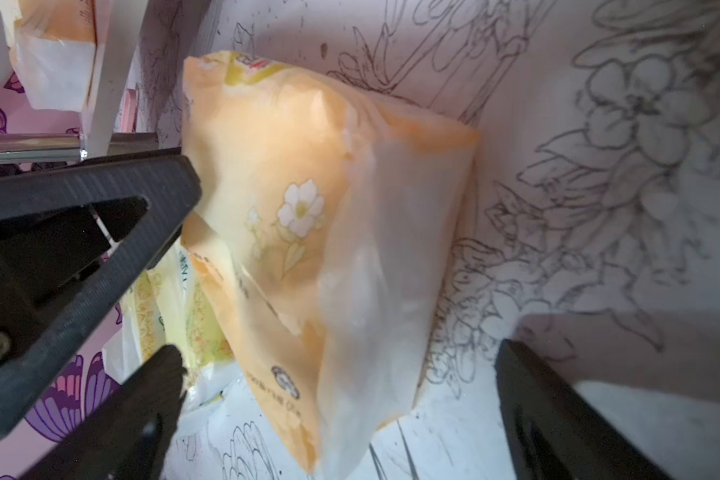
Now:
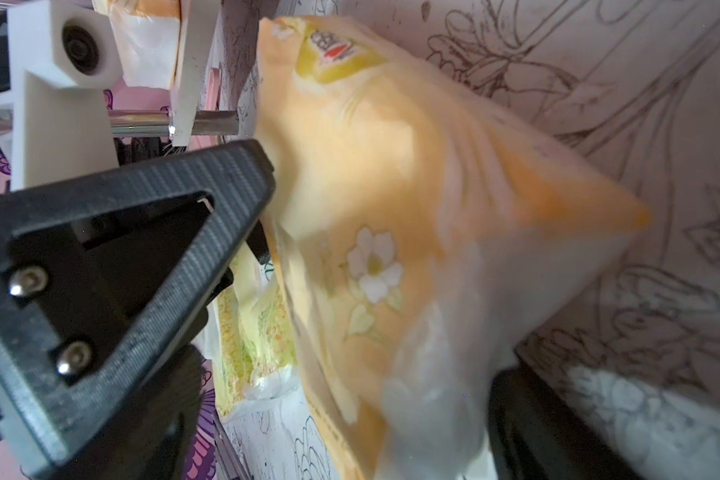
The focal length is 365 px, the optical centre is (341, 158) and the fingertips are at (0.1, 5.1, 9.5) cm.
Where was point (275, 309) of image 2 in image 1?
[194, 314]
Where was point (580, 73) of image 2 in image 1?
[424, 105]
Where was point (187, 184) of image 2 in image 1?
[124, 190]
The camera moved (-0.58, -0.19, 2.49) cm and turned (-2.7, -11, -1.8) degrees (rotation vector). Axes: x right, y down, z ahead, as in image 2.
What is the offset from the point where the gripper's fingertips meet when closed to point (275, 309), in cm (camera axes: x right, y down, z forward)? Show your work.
In image 1: (194, 314)
Lens distortion: small, but non-square pixels can throw off triangulation
Depth by eye ≈ 18.2 cm
Right of the camera ≈ -3.3 cm
Down from the camera ≈ 7.0 cm
Offset = (right, down, depth) − fingertips = (-3.3, 7.0, 18.2) − (0.1, 5.1, 9.5) = (-3.4, 1.9, 8.7) cm
Is that point where the fingertips would close? no
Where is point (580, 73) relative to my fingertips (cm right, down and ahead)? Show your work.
In image 1: (424, 105)
Lens distortion: small
Corrected for the turn = (424, 105) rotated by (2.7, 11, 1.8) degrees = (505, 87)
Disparity in x = 505 − 580 = -75 px
Pixels from centre = 505 − 341 = 164 px
Depth = (focal length × move right − pixels from centre × move ahead) / disparity = (365 × (-0.58) − 164 × 2.49) / (-75) = (-211.7 − 408.36) / (-75) = -620.06 / (-75) = 8.3 cm
Right of the camera = (x − centre x) × depth / focal length = (580 − 341) × 8.3 / 365 = 5.4 cm
Down from the camera = (y − centre y) × depth / focal length = (73 − 158) × 8.3 / 365 = -1.9 cm
Offset = (right, down, depth) − fingertips = (5.4, -1.9, 8.3) − (0.1, 5.1, 9.5) = (5.3, -7.0, -1.2) cm
Is that point where the fingertips would close? no
